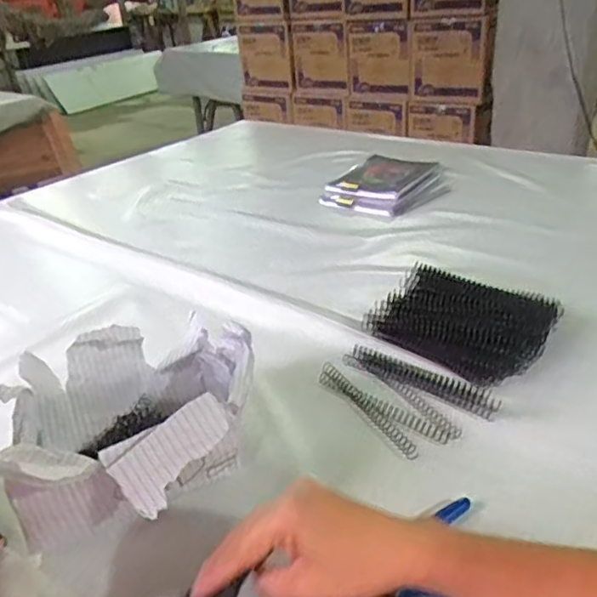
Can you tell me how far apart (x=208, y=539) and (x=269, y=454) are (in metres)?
0.109

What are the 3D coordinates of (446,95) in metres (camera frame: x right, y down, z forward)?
(0.515, -0.708, 1.957)

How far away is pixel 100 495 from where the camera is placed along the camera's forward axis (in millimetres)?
423

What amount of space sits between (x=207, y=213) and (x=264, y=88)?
151.6 centimetres

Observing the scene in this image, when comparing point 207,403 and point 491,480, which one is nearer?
point 207,403

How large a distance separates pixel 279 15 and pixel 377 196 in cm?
135.2

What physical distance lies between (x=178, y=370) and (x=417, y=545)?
302 millimetres

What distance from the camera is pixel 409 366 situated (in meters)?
0.604

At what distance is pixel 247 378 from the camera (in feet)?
1.486

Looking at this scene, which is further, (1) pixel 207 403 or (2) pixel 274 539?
(1) pixel 207 403

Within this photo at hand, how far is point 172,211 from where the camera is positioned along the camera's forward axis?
3.522 ft

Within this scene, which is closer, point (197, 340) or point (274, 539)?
point (274, 539)

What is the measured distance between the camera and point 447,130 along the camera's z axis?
6.284ft

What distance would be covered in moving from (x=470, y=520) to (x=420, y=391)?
0.149 meters

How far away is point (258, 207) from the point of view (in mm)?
1013

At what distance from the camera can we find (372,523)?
33.0 cm

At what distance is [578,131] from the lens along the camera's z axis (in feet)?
6.508

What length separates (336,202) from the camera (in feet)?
3.373

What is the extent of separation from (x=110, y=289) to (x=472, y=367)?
52.1 cm

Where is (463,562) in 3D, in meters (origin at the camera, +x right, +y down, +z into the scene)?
(0.095, 0.152, 0.324)

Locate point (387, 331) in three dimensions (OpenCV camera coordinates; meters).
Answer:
(0.102, 0.038, 0.644)

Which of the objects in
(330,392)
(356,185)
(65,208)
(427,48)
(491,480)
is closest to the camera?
(491,480)

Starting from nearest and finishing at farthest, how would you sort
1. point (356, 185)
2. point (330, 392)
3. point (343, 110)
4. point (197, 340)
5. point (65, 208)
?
1. point (197, 340)
2. point (330, 392)
3. point (356, 185)
4. point (65, 208)
5. point (343, 110)
